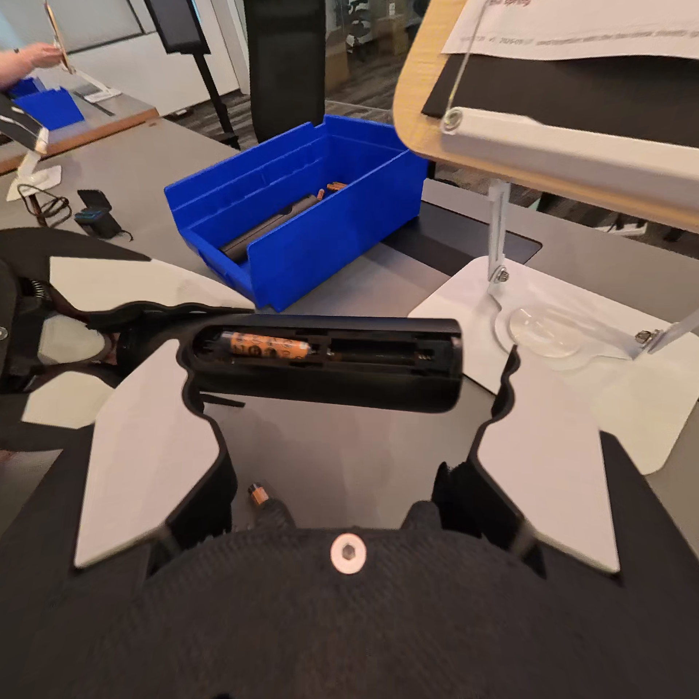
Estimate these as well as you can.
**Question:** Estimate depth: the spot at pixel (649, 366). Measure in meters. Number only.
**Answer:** 0.249

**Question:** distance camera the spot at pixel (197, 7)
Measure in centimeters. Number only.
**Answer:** 350.0

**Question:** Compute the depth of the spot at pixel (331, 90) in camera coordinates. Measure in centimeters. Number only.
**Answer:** 370.8

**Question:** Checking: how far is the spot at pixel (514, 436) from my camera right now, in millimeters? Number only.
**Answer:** 76

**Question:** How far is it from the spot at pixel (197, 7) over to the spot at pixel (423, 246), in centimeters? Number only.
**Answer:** 537.6

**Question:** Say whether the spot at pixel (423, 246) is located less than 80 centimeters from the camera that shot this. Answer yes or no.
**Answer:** yes

